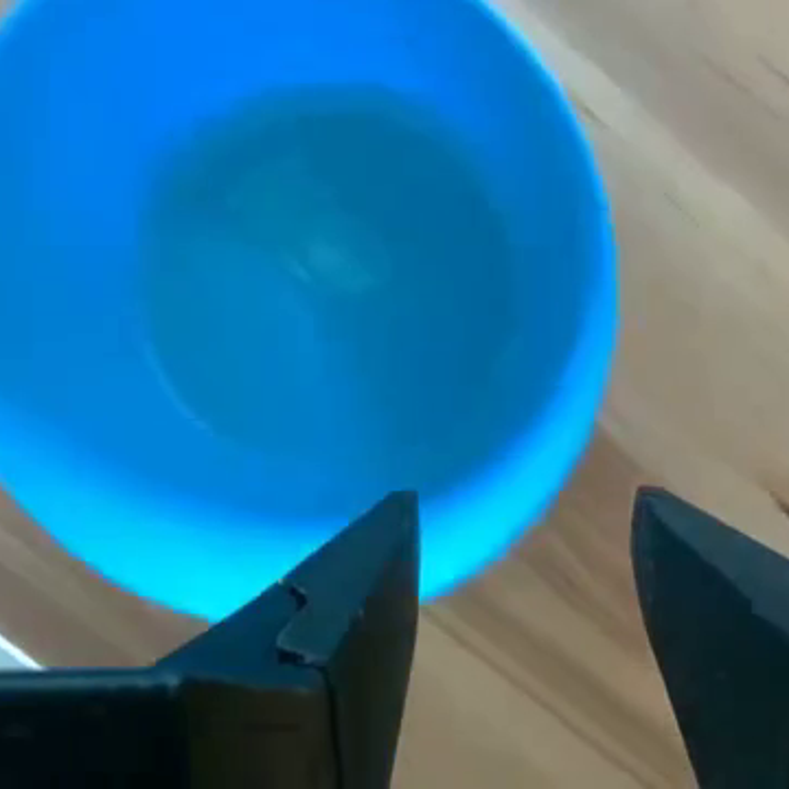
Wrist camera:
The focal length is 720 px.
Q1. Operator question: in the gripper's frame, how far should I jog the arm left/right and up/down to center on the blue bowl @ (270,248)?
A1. left 0.056 meters and up 0.030 meters

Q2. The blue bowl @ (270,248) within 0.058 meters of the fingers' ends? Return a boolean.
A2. false

